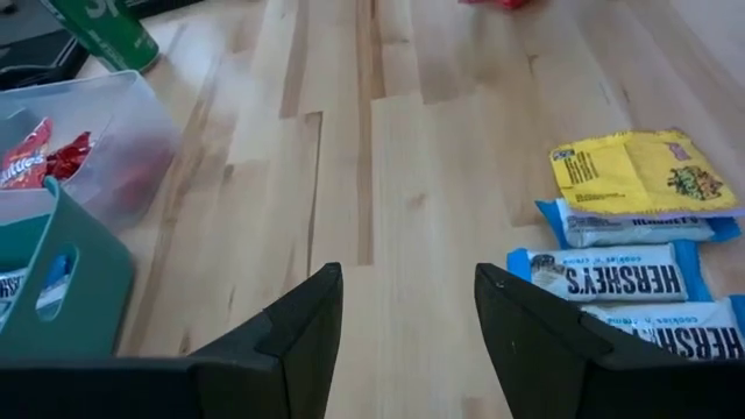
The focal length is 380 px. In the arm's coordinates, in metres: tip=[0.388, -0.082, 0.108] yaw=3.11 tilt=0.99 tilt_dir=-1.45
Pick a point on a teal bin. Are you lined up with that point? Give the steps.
Teal bin: at (78, 333)
Going straight down, the gripper lands at: (443, 370)
Offset right in the picture ≈ -0.212 m
Offset up in the picture ≈ 0.024 m
Picture right, in the arm's axes = (cos(yaw), sin(yaw)) = (cos(3.11), sin(3.11)) = (-1.000, 0.032)
Picture up, in the arm's axes = (-sin(yaw), cos(yaw)) = (-0.032, -1.000)
Move = offset right * picture right + offset up * picture up = -0.212 * (-1.000, 0.032) + 0.024 * (-0.032, -1.000) = (0.211, -0.031) m
Goal = tip + move = (0.388, -0.082) + (0.211, -0.031) = (0.599, -0.113) m
Distance to move = sqrt(0.211^2 + (-0.031)^2) = 0.213 m
Lined up (within 0.02 m)? 0.213 >= 0.02, so no
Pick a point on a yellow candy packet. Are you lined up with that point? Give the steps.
Yellow candy packet: at (632, 174)
Going straight down, the gripper lands at: (443, 370)
Offset right in the picture ≈ 0.121 m
Offset up in the picture ≈ 0.097 m
Picture right, in the arm's axes = (cos(yaw), sin(yaw)) = (cos(3.11), sin(3.11)) = (-1.000, 0.032)
Picture up, in the arm's axes = (-sin(yaw), cos(yaw)) = (-0.032, -1.000)
Move = offset right * picture right + offset up * picture up = 0.121 * (-1.000, 0.032) + 0.097 * (-0.032, -1.000) = (-0.124, -0.093) m
Goal = tip + move = (0.388, -0.082) + (-0.124, -0.093) = (0.264, -0.175) m
Distance to move = sqrt((-0.124)^2 + (-0.093)^2) = 0.155 m
Lined up (within 0.02 m)? 0.155 >= 0.02, so no
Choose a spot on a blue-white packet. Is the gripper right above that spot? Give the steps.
Blue-white packet: at (626, 274)
Going straight down, the gripper lands at: (443, 370)
Offset right in the picture ≈ 0.098 m
Offset up in the picture ≈ 0.038 m
Picture right, in the arm's axes = (cos(yaw), sin(yaw)) = (cos(3.11), sin(3.11)) = (-1.000, 0.032)
Picture up, in the arm's axes = (-sin(yaw), cos(yaw)) = (-0.032, -1.000)
Move = offset right * picture right + offset up * picture up = 0.098 * (-1.000, 0.032) + 0.038 * (-0.032, -1.000) = (-0.099, -0.035) m
Goal = tip + move = (0.388, -0.082) + (-0.099, -0.035) = (0.289, -0.117) m
Distance to move = sqrt((-0.099)^2 + (-0.035)^2) = 0.105 m
Lined up (within 0.02 m)? 0.105 >= 0.02, so no
